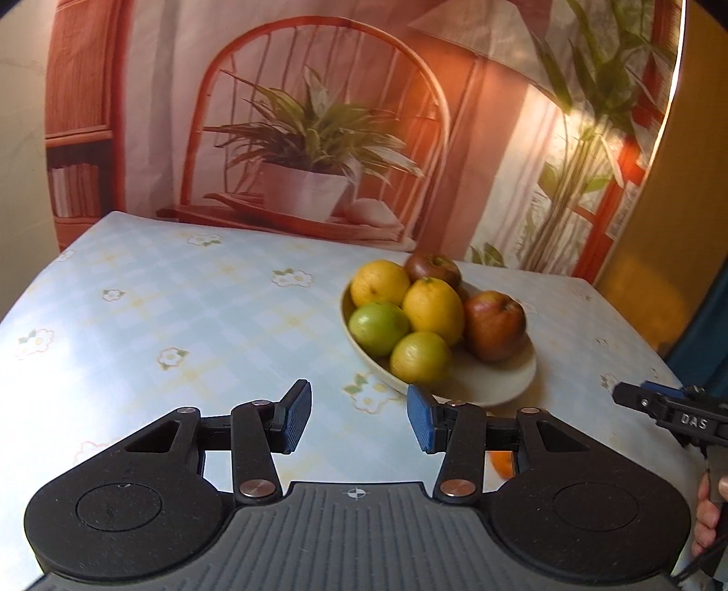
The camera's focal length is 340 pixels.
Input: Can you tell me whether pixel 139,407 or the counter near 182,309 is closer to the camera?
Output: pixel 139,407
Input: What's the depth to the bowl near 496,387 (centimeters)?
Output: 25.5
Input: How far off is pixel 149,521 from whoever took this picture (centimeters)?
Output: 4.4
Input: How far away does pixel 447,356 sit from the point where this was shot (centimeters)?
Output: 23.5
